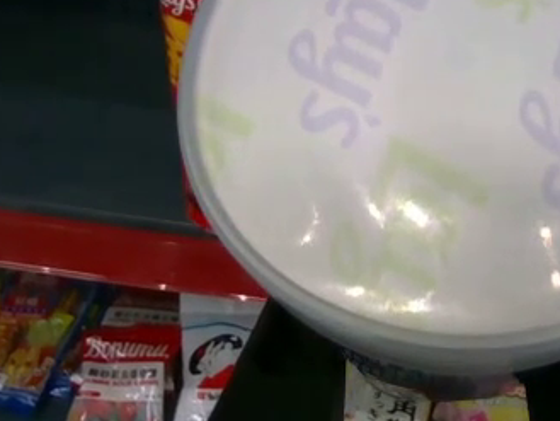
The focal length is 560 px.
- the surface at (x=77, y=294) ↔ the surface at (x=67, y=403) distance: 0.153 metres.
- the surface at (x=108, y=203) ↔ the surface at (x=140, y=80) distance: 0.175 metres.
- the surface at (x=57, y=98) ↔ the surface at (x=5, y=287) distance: 0.421 metres.
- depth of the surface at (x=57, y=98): 0.524 metres.
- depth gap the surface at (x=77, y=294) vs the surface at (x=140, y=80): 0.294 metres.
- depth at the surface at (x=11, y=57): 0.573 metres.
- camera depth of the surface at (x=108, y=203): 0.421 metres.
